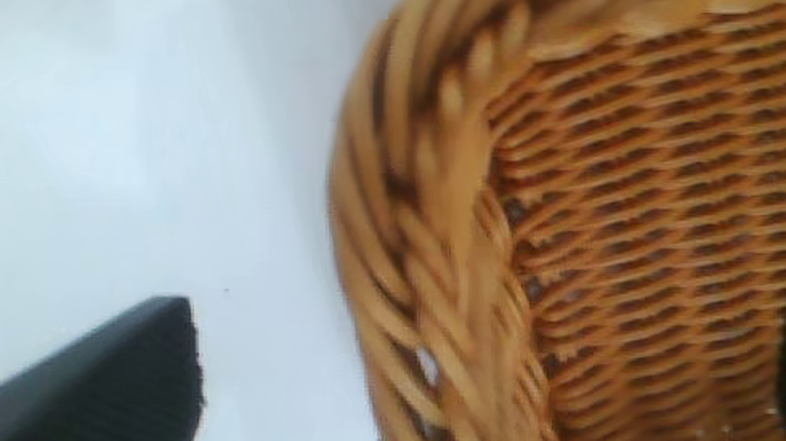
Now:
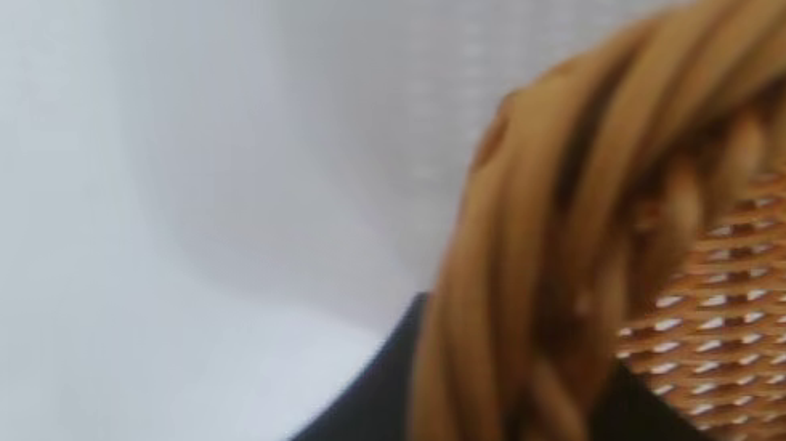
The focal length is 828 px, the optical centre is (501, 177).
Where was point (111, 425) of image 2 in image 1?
[328, 315]
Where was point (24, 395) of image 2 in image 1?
[252, 272]
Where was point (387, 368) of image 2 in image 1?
on the gripper
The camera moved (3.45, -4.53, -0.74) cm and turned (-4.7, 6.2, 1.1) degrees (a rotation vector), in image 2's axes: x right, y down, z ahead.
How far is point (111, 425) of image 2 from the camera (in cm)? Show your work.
Match in image 1: (328, 315)
Lens distortion: small
With the camera's turn undone = (328, 315) rotated by (4.7, -6.2, -1.1) degrees = (236, 253)
Parallax in y = 253 − 425 = -172 px
Pixels from centre = 253 − 177 = 76 px
Depth = (focal length × move down − pixels from centre × move ahead) / parallax = (828 × (-4.53) − 76 × (-0.74)) / (-172) = (-3750.84 − (-56.24)) / (-172) = -3694.6 / (-172) = 21.5 cm
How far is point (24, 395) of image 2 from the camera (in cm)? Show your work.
Match in image 1: (252, 272)
Lens distortion: small
With the camera's turn undone = (252, 272) rotated by (4.7, -6.2, -1.1) degrees = (154, 212)
Parallax in y = 212 − 395 = -183 px
Pixels from centre = 212 − 177 = 35 px
Depth = (focal length × move down − pixels from centre × move ahead) / parallax = (828 × (-4.53) − 35 × (-0.74)) / (-183) = (-3750.84 − (-25.9)) / (-183) = -3724.94 / (-183) = 20.4 cm
